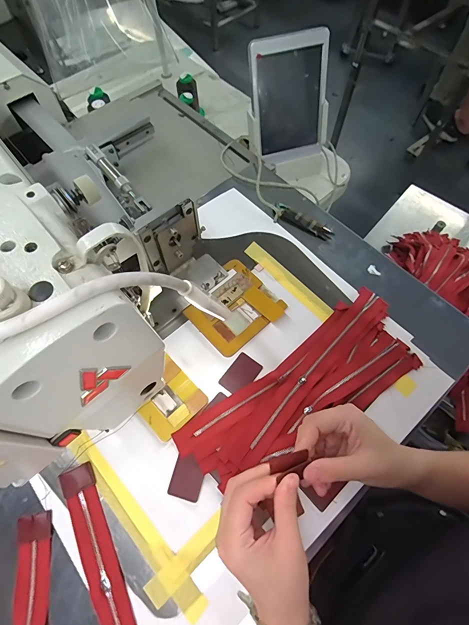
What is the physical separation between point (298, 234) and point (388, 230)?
1.551ft

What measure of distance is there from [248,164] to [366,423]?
492mm

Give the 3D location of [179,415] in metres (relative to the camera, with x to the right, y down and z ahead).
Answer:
(-0.066, 0.123, 0.400)

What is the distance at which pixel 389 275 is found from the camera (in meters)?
0.492

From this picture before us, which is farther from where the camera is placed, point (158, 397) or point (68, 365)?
point (158, 397)

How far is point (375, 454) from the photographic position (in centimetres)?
29.7

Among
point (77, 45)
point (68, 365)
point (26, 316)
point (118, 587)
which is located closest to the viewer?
point (26, 316)

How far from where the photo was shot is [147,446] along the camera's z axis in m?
0.388

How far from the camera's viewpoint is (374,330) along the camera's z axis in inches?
17.57

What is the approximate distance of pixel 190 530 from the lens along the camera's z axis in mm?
354

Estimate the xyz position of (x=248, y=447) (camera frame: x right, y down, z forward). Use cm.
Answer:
(1.6, 15.3, 38.0)

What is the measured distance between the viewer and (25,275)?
18.7cm

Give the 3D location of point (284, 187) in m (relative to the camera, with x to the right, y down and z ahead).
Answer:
(0.084, -0.211, 0.563)

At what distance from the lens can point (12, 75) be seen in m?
0.556

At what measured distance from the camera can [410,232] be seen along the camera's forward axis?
0.830 meters

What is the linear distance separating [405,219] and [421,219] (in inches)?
1.47

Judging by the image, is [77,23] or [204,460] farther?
[77,23]

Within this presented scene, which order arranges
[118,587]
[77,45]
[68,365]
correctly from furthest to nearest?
[77,45] > [118,587] > [68,365]

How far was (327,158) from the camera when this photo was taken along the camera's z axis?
2.483ft

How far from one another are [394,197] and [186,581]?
1818mm

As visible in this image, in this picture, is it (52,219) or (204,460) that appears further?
(204,460)

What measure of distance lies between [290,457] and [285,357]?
0.166m

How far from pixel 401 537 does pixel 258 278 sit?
355 mm
